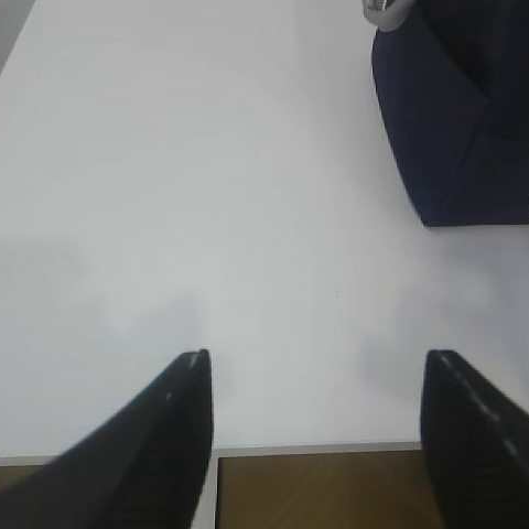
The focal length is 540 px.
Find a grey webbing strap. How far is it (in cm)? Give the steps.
Position in the image: (387, 19)
Endpoints: (365, 15), (407, 15)
Size in pixels = 407 − 365 = 42 px
Physical size ≈ 2.6 cm
Distance from the camera = focal length × physical size / size in pixels = 540 × 2.6 / 42 = 33.4 cm
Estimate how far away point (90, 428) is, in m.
0.251
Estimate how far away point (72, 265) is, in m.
0.304
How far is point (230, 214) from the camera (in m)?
0.340
